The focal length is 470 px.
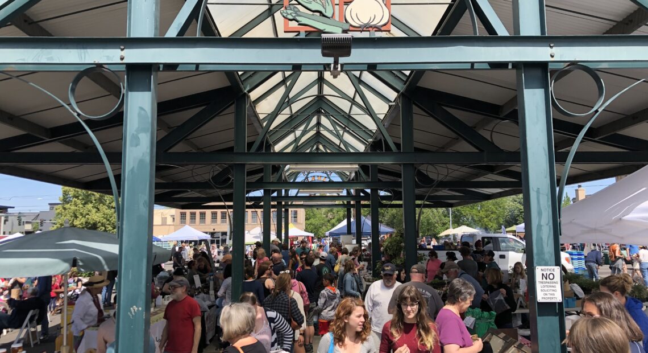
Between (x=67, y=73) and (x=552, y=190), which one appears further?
(x=67, y=73)

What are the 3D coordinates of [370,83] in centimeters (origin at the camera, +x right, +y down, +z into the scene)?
(123, -242, 1229)

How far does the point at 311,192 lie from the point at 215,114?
24.0 metres

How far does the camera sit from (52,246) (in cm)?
551

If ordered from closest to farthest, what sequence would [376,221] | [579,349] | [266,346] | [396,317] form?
[579,349], [396,317], [266,346], [376,221]

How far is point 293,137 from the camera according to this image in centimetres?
1977

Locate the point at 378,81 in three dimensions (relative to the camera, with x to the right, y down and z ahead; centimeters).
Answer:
(135, -236, 1169)

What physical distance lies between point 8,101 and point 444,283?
334 inches

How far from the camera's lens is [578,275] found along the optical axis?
8.75 meters

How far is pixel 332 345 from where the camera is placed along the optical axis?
3398mm

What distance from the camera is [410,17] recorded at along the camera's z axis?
8.41 meters

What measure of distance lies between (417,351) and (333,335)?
624 mm

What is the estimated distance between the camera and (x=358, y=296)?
23.8 feet

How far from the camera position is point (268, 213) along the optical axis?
51.9 feet

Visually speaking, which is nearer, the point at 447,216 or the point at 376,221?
the point at 376,221

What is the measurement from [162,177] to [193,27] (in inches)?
417

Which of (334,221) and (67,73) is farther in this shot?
(334,221)

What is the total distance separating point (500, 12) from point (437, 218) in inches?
1999

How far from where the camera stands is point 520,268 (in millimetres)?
9148

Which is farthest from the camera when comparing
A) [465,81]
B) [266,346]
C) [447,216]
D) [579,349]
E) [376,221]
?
[447,216]

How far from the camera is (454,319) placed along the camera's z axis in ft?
11.9

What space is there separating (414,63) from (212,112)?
252 inches

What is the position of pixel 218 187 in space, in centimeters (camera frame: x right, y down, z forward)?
(-335, 33, 1486)
